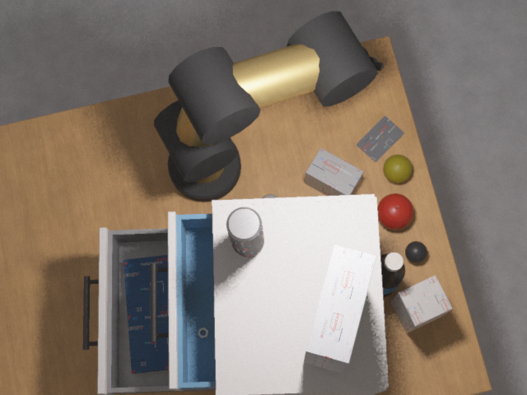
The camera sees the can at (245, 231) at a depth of 1.3 m.
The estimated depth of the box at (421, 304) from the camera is 1.6 m.
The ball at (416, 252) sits 1.7 m from the camera.
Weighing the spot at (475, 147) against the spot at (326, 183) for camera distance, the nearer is the spot at (326, 183).
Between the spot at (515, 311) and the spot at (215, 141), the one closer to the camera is the spot at (215, 141).
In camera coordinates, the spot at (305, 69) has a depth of 1.5 m.
